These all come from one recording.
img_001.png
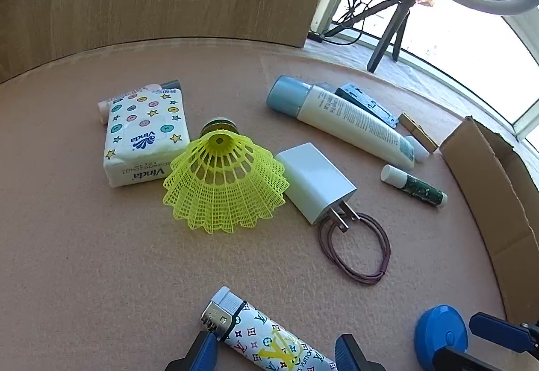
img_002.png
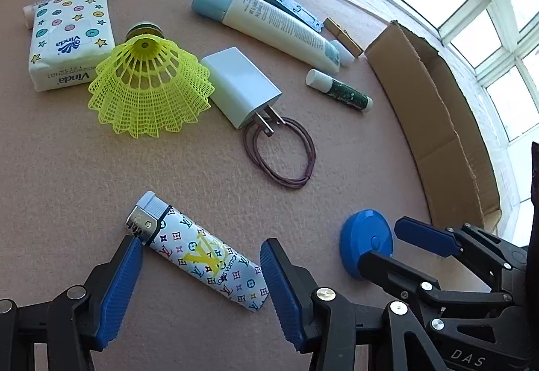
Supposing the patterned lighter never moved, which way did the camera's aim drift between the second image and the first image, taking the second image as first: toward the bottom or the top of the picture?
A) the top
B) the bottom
A)
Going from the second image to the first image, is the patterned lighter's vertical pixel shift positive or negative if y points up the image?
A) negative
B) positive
A)
